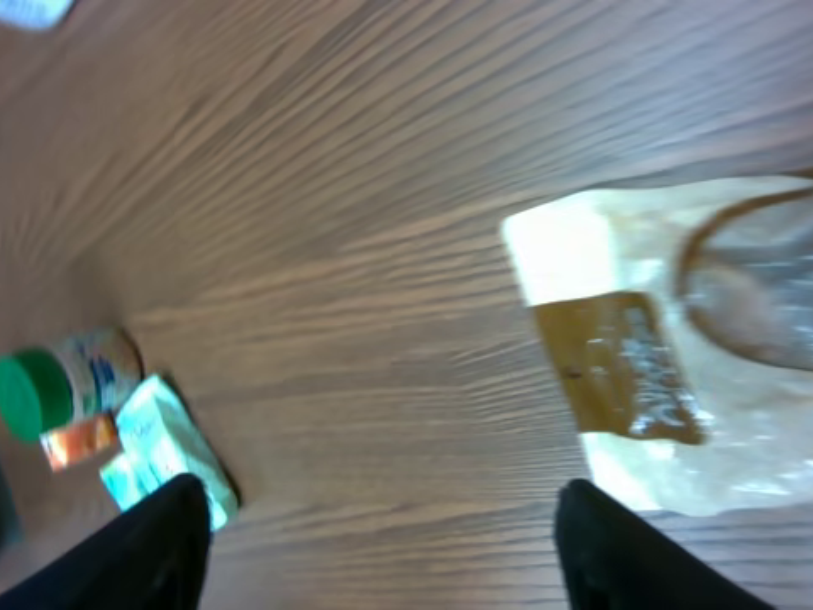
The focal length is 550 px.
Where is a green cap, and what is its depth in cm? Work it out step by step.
Location: (31, 388)
Edges: (14, 355), (51, 429)
Apparent span = sqrt((51 - 14)^2 + (429 - 355)^2) = 83 px
Actual span: about 5.8 cm
Distance = focal length * actual span / apparent span = 550 * 5.8 / 83 = 38.4 cm
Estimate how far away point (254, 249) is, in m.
0.355
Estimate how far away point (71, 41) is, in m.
0.400
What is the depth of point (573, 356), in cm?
25.5
